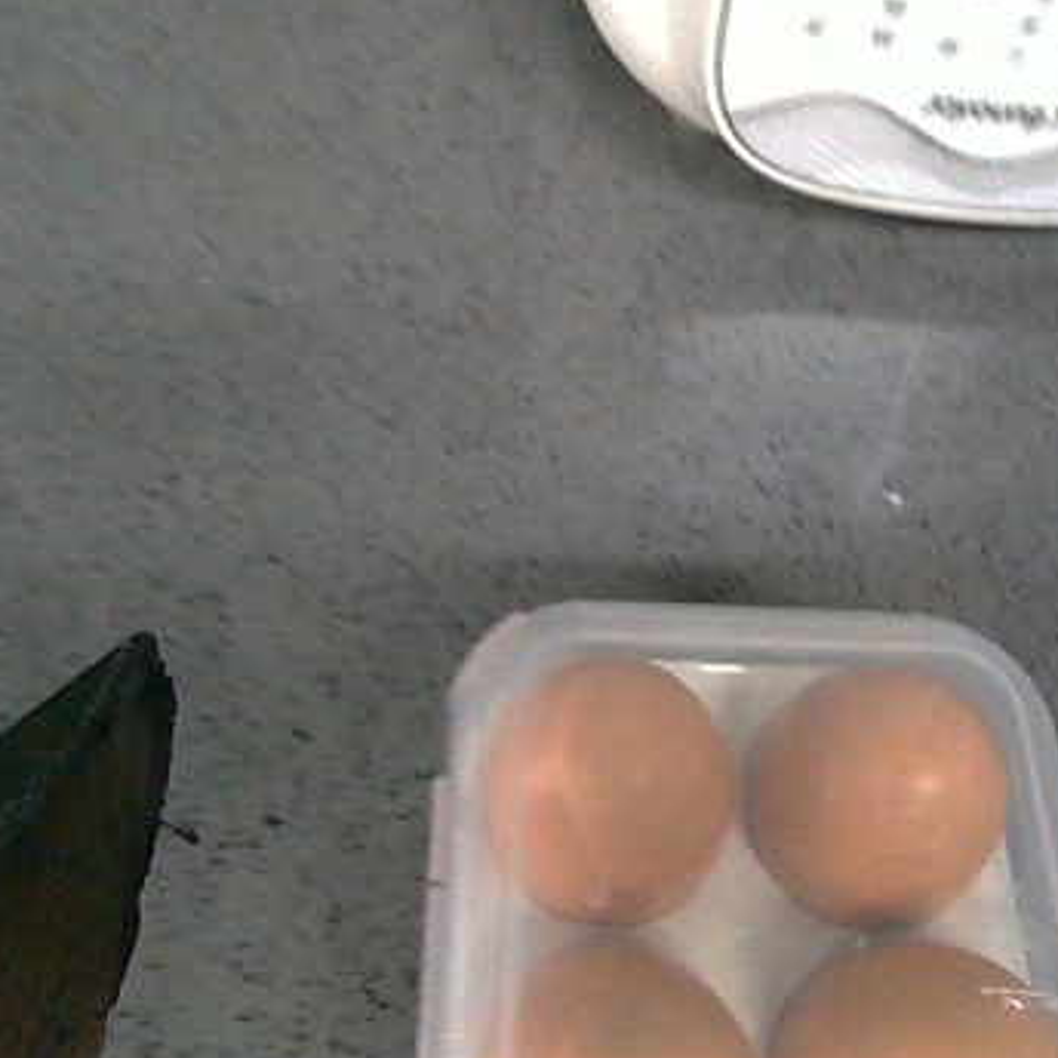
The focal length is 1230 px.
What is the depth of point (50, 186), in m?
0.323
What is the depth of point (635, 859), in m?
0.182
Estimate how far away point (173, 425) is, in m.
0.285
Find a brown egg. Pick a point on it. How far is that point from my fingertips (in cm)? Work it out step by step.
Where the fingertips would meet: pixel (668, 683), depth ≈ 10.2 cm
Brown egg: pixel (881, 773), depth ≈ 19.6 cm
Ahead = object depth - fingertip depth = 19.6 - 10.2 = 9.4 cm
Right of the fingertips ≈ 4.2 cm
Down from the fingertips ≈ 3.4 cm
Total distance = sqrt(ahead^2 + right^2 + down^2) = sqrt(9.4^2 + 4.2^2 + 3.4^2) = 10.8 cm
